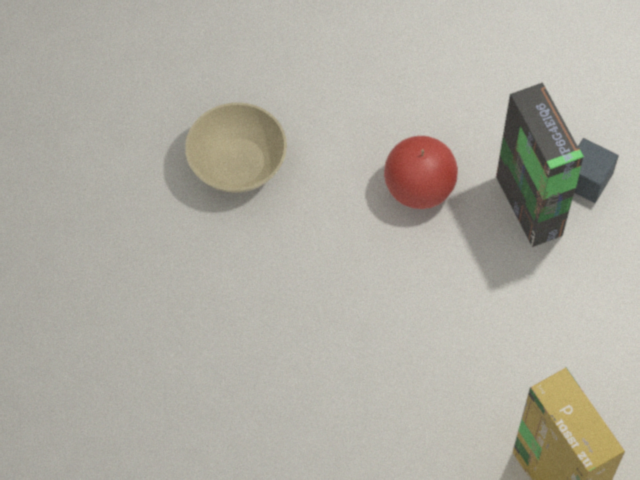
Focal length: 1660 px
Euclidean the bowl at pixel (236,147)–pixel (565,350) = 0.42m.
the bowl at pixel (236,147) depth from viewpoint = 1.83m.
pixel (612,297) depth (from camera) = 1.75m.
